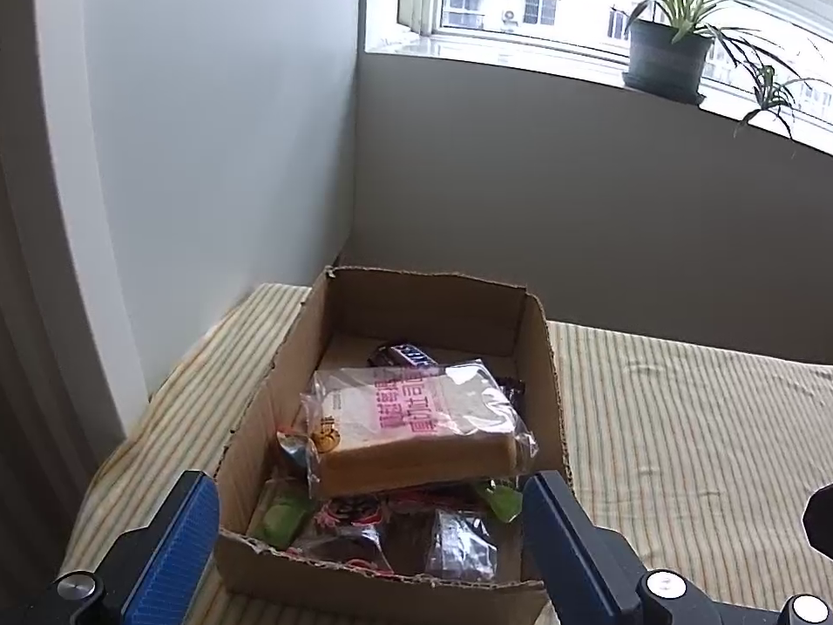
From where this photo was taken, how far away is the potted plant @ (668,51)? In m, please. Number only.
0.649
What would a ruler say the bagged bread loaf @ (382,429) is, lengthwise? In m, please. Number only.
0.112
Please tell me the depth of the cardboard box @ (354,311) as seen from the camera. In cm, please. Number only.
43.5
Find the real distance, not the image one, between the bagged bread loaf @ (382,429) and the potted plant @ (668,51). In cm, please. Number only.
76.4
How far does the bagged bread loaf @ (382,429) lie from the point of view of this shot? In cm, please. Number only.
27.3
